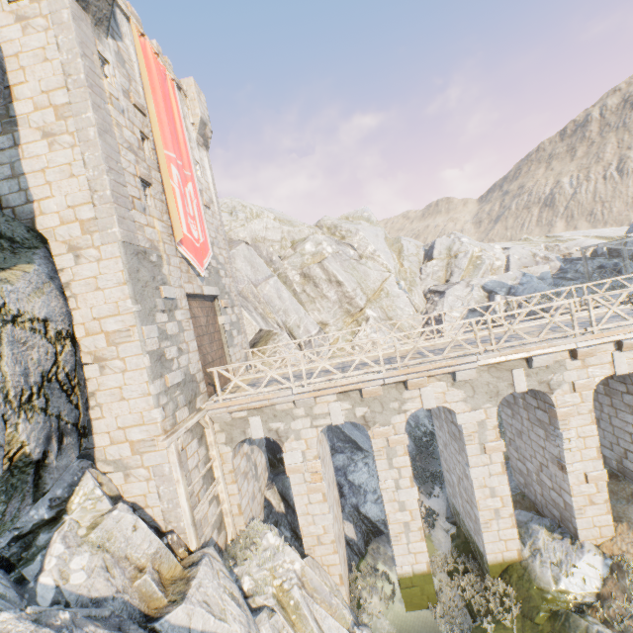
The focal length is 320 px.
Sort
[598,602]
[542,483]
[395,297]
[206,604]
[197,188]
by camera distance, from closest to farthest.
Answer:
1. [206,604]
2. [598,602]
3. [542,483]
4. [197,188]
5. [395,297]

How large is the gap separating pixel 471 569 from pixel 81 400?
549 inches

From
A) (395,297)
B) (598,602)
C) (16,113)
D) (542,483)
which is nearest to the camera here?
(16,113)

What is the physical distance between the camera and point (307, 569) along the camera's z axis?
9953mm

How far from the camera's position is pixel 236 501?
11039mm

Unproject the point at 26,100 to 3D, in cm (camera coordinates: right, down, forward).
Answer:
(-757, -564, 826)

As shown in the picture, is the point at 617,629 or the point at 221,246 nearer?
the point at 617,629

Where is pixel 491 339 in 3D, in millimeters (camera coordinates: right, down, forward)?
(5520, 735, 10008)

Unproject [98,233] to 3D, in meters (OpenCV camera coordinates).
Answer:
(-5.72, -2.17, 8.30)

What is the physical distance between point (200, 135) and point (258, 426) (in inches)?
563

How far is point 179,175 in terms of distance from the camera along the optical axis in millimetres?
12055

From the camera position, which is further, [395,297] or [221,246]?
[395,297]

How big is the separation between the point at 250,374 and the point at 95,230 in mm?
8731

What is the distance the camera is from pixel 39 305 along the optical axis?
7.11 metres

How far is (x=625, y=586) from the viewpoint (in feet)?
29.7

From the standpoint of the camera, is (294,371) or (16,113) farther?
(294,371)

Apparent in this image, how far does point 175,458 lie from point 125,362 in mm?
2895

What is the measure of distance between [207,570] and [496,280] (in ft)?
94.5

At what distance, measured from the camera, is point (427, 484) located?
55.5ft

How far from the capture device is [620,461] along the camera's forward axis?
11.9m

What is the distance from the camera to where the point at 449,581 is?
11.5 meters

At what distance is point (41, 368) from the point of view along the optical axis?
682 centimetres

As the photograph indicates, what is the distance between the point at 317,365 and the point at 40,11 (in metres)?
13.7
